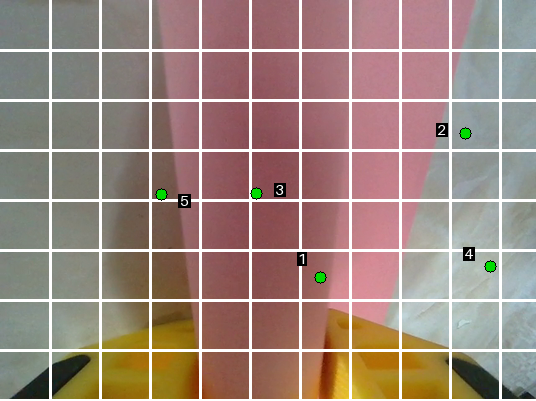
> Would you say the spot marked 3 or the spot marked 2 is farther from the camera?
the spot marked 2
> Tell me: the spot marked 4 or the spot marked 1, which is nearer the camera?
the spot marked 1
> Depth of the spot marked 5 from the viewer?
6.5 cm
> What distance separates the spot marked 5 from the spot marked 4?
17.8 cm
